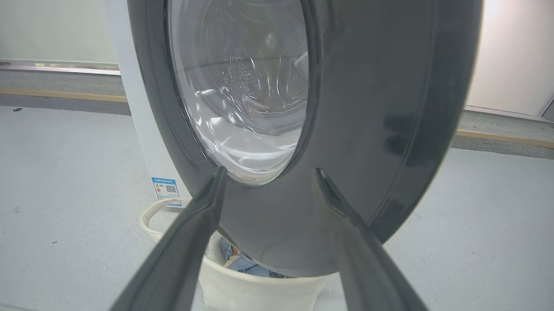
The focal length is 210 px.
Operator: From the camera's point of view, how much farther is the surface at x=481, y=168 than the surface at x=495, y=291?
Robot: 51 centimetres
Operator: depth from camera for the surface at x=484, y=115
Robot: 132 centimetres
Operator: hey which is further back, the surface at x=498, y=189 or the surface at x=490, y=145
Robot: the surface at x=490, y=145
